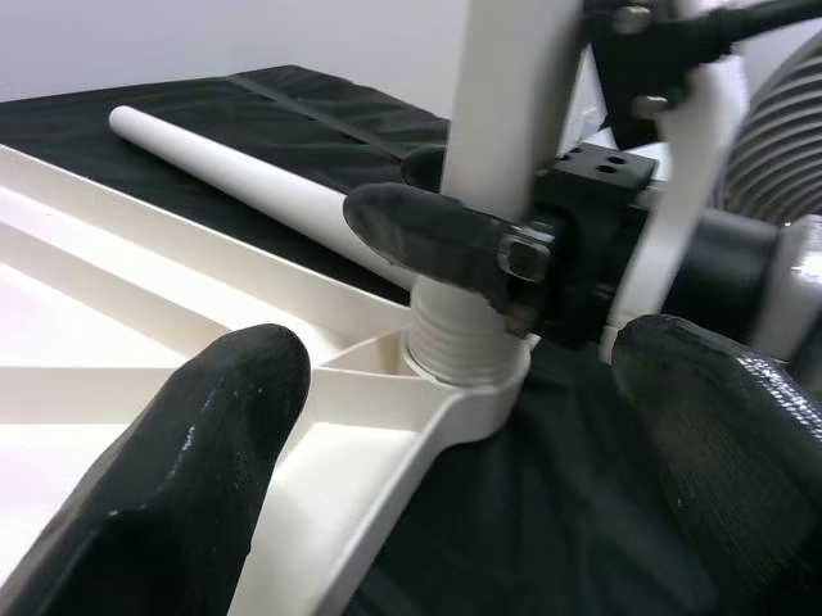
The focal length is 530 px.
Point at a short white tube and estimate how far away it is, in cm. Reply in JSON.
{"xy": [306, 205], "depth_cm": 28.9}
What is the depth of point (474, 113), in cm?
15.6
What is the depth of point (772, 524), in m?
0.06
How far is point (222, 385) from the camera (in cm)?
7.0
